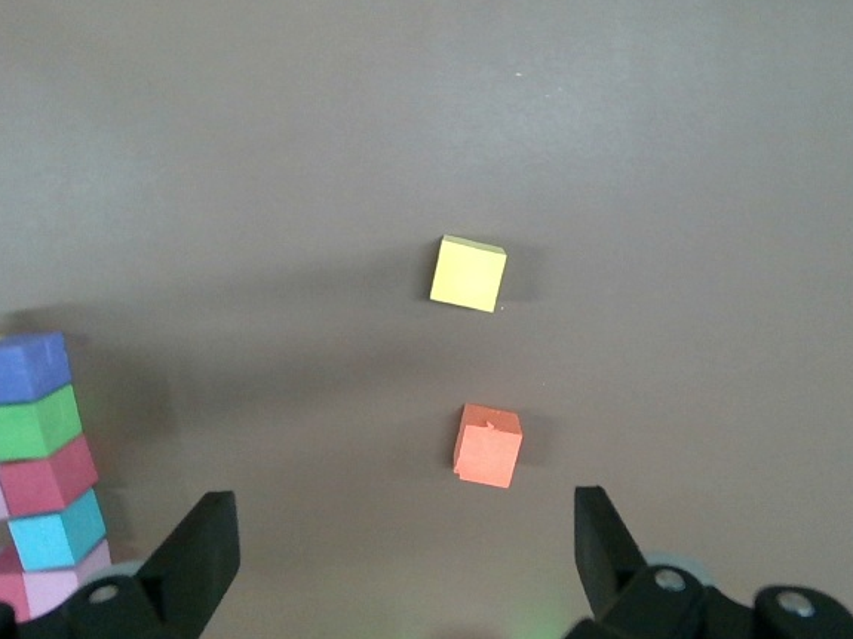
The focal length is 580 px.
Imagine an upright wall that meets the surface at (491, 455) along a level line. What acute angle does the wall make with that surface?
89°

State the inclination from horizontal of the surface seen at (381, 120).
0°

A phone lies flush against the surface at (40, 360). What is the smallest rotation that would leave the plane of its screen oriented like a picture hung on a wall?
1°

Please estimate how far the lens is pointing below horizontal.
75°

